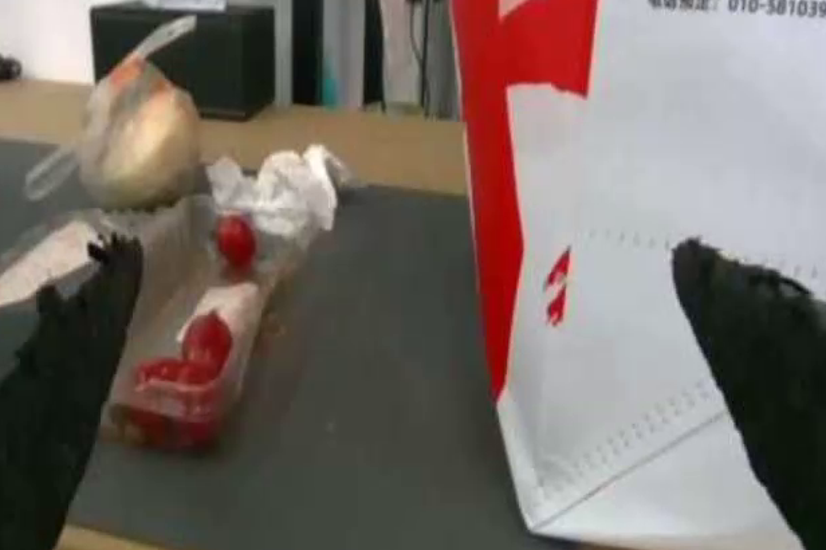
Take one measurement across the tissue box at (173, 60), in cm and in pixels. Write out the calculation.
Real span ≈ 22.7 cm
Opposite edges: (92, 57), (273, 64)
Span in pixels = √((273 - 92)² + (64 - 57)²) = 181 px
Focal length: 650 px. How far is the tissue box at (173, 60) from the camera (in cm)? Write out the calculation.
Distance from the camera = focal length · real span / span in pixels = 650 · 22.7 / 181 = 81.5 cm
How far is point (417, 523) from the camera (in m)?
0.270
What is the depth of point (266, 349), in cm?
37.1
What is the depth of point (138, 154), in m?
0.510
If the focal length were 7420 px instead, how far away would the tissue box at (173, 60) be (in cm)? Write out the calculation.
Distance from the camera = focal length · real span / span in pixels = 7420 · 22.7 / 181 = 930.6 cm
